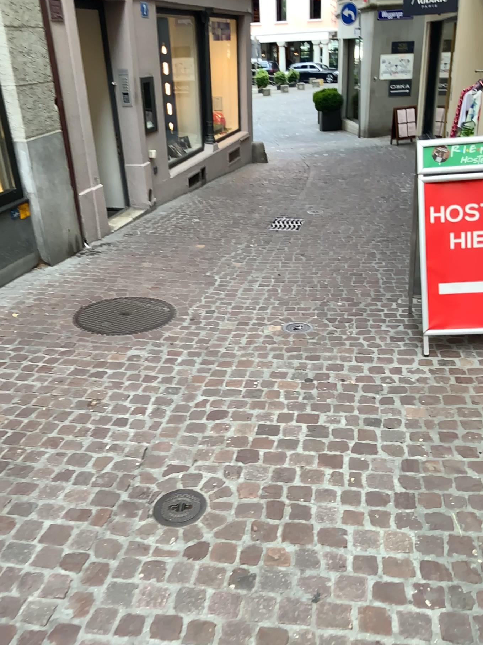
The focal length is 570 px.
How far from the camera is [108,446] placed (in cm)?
263

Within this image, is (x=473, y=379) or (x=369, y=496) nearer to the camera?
(x=369, y=496)

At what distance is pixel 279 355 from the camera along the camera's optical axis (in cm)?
346

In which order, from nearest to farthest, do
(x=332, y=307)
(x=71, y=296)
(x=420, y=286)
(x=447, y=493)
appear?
(x=447, y=493), (x=420, y=286), (x=332, y=307), (x=71, y=296)

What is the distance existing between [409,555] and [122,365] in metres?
2.03

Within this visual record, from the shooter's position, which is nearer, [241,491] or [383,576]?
[383,576]

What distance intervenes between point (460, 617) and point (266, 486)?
33.8 inches

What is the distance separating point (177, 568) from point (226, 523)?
0.86ft

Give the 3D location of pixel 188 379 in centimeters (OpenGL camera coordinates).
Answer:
(-30, -32, -322)

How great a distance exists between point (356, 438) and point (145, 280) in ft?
9.24

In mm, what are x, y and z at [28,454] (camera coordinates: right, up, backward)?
(-962, -594, -2569)

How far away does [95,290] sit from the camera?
4.65m

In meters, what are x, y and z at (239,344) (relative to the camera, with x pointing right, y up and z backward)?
(-0.01, -0.14, -3.64)

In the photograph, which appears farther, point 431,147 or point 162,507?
point 431,147

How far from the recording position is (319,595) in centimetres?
178

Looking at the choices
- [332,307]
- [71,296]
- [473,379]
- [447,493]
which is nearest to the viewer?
[447,493]

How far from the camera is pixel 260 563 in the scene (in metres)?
1.91

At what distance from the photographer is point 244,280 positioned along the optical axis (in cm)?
487

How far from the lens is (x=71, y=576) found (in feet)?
6.30

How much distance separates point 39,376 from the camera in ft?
10.7

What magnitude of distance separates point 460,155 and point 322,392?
1.57 metres

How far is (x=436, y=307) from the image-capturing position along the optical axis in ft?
10.9

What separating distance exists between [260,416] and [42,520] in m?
1.11
